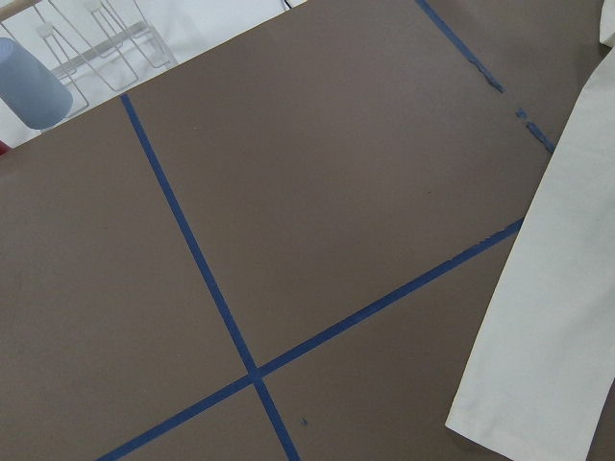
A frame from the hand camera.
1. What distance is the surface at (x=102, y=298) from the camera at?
49.1 centimetres
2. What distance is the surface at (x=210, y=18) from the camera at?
74.3 centimetres
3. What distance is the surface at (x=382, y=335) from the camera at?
44.9 centimetres
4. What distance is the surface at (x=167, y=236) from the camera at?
50.8 centimetres
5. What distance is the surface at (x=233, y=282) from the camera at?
48.2 centimetres
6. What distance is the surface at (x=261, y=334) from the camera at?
46.1 centimetres
